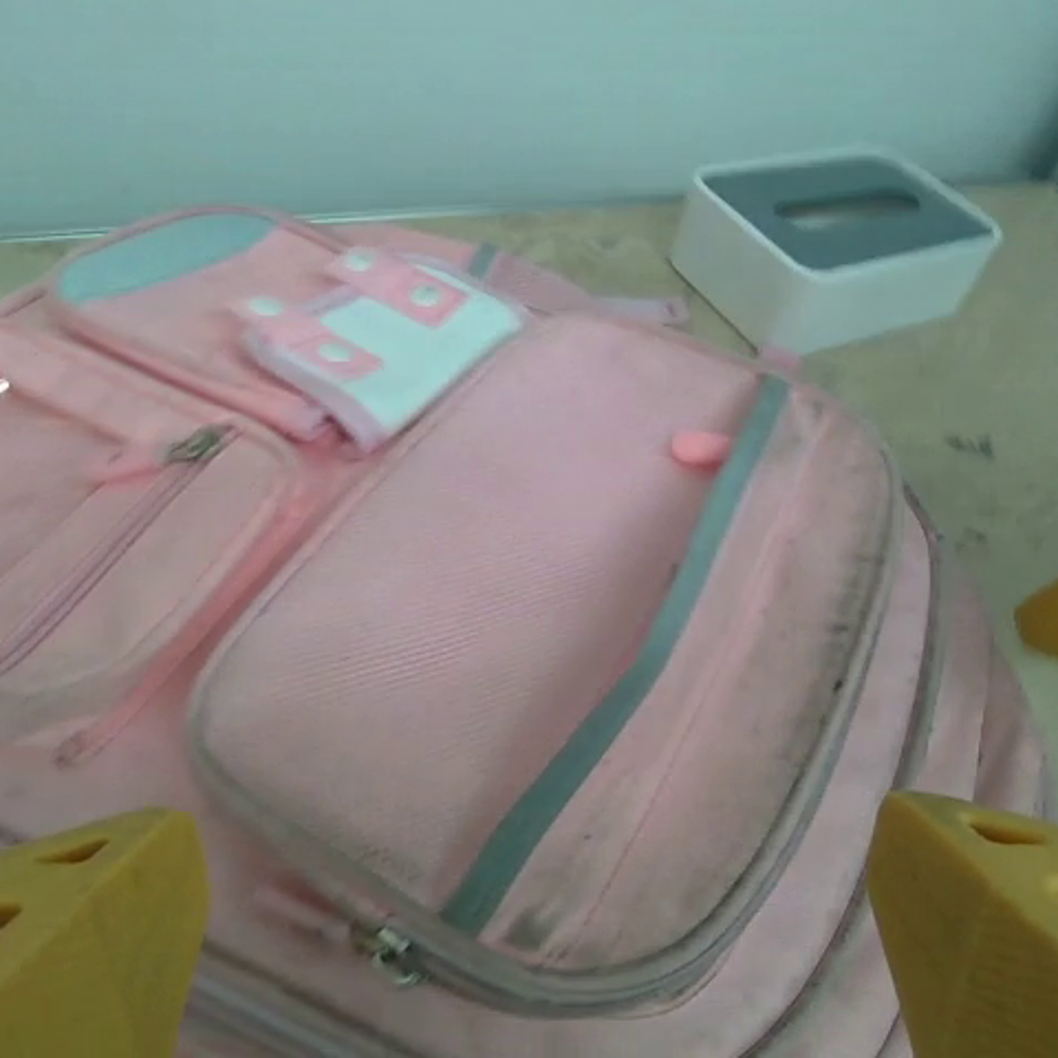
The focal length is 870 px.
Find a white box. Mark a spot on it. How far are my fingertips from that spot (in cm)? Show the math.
Where the fingertips would meet: at (541, 849), depth: about 9.3 cm
White box: at (832, 247), depth: about 48.0 cm
Ahead = object depth - fingertip depth = 48.0 - 9.3 = 38.7 cm
Right of the fingertips: about 17.0 cm
Down from the fingertips: about -19.1 cm
Distance = sqrt(ahead^2 + right^2 + down^2) = sqrt(38.7^2 + 17.0^2 + (-19.1)^2) = 46.4 cm
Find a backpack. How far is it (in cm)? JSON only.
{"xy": [534, 638], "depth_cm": 23.2}
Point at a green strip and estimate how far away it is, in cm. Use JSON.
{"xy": [547, 794], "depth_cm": 19.4}
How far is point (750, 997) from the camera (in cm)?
19.0
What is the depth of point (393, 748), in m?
0.208
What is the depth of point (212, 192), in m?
0.583
